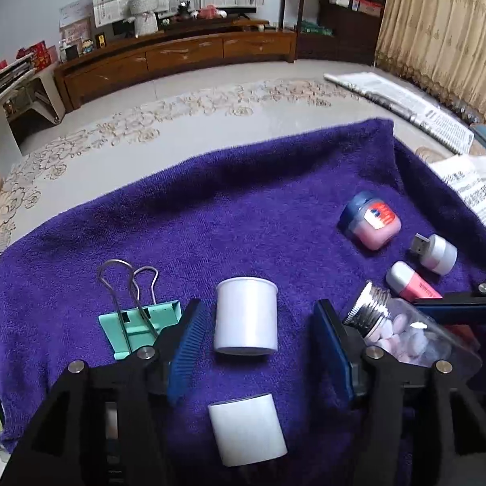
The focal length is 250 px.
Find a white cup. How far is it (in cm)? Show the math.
Position in the image: (246, 300)
Edges: (216, 316), (276, 316)
Span in pixels = 276 - 216 = 60 px
Real span ≈ 2.6 cm
Distance from the camera = focal length * real span / span in pixels = 250 * 2.6 / 60 = 10.8 cm
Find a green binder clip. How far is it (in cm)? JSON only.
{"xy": [134, 332], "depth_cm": 10.4}
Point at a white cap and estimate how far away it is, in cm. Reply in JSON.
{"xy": [248, 435], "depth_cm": 7.3}
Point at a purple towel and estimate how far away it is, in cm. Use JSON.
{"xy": [260, 210], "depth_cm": 16.7}
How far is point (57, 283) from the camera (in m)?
0.12
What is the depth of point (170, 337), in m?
0.09
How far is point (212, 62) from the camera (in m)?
1.45
